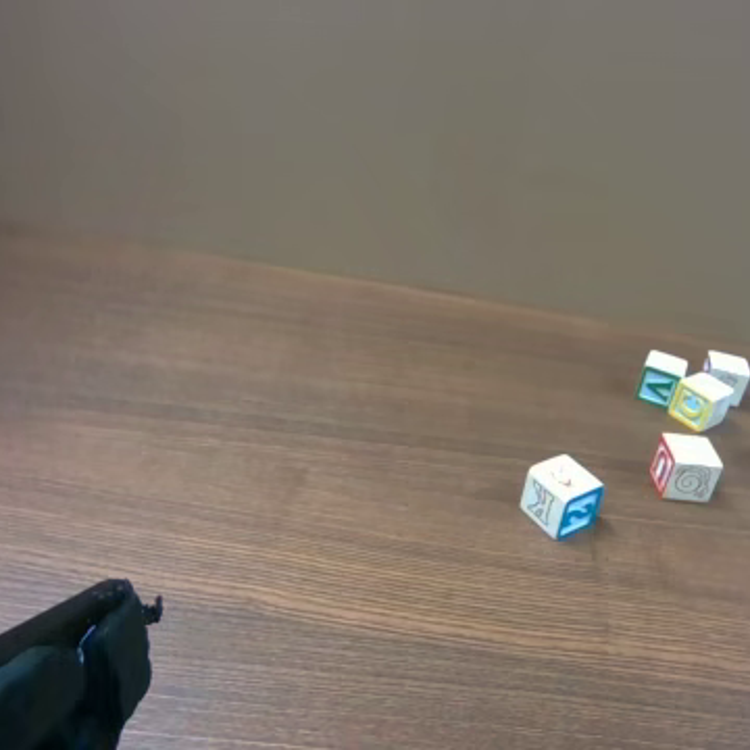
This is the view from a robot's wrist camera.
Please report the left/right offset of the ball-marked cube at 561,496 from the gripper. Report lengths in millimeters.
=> Roughly 44mm right.
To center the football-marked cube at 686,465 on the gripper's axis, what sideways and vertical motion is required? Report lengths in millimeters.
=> Move 124mm right and 151mm down.
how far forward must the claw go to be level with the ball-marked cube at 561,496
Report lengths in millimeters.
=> Still 221mm.
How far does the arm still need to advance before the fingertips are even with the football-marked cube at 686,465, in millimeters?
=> I'd say 266mm.
